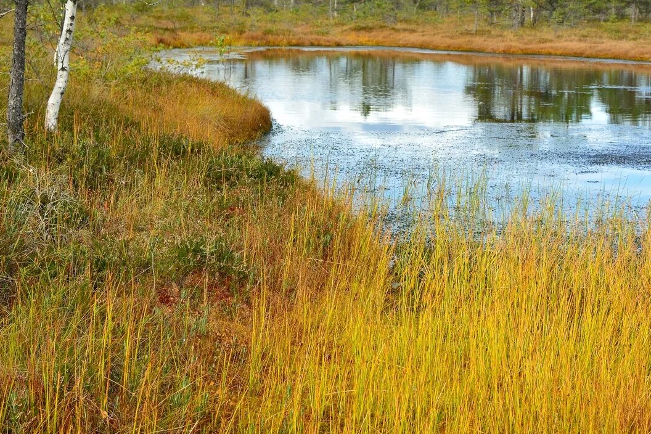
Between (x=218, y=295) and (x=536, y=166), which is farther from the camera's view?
(x=536, y=166)

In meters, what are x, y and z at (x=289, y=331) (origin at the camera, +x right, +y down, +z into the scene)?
(-0.22, 0.70, 4.76)

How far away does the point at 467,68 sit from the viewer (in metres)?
38.5

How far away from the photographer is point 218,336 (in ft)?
16.2

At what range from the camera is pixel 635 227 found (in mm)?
8792

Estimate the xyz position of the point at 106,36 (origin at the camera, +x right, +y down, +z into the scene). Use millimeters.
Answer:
(-3622, -2984, 13398)

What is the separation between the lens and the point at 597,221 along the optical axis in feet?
29.1

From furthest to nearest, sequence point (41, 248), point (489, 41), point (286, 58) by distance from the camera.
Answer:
1. point (489, 41)
2. point (286, 58)
3. point (41, 248)

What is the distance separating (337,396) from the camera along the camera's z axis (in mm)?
4220

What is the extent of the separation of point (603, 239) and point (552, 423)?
304 cm

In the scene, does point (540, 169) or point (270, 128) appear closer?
point (540, 169)

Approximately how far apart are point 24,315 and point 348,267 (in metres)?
3.18

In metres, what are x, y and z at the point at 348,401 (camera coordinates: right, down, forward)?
(0.12, 0.99, 4.14)

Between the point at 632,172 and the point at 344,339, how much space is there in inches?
412

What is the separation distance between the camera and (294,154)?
14480 mm

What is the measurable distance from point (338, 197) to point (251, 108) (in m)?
9.08

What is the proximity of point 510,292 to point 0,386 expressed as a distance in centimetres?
352

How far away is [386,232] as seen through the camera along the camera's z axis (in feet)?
27.4

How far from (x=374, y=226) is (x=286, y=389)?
455 cm

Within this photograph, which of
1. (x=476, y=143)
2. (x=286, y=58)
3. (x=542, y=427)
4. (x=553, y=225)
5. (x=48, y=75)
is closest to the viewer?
(x=542, y=427)

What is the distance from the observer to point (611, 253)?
7.42 meters

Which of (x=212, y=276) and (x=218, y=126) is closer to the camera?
(x=212, y=276)

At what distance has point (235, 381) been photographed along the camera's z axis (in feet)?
14.5
